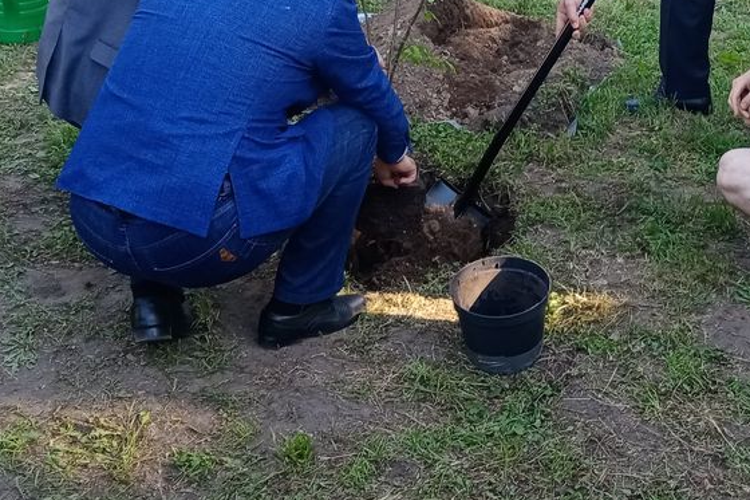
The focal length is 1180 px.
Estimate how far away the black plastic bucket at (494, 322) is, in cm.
345.1
